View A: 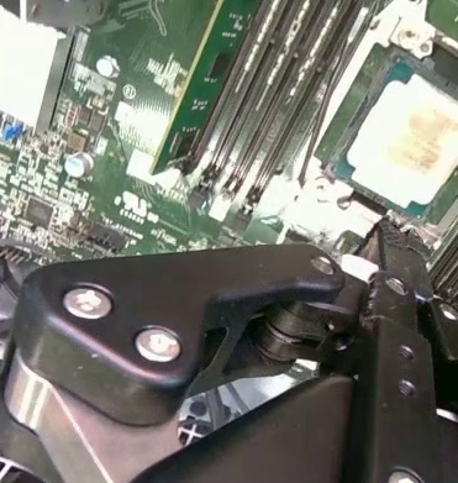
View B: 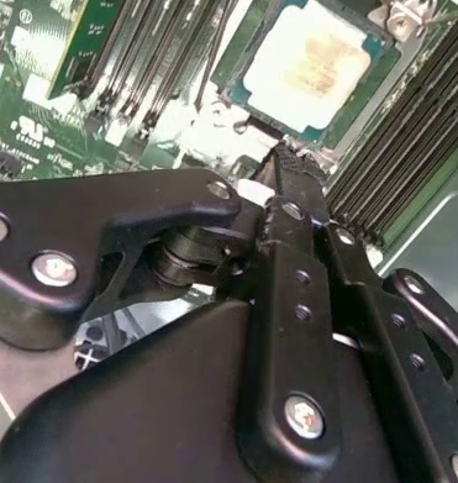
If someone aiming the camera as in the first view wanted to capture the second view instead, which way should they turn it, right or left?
right

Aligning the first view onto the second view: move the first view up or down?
up

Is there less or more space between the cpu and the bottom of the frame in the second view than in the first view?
more

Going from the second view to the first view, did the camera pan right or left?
left

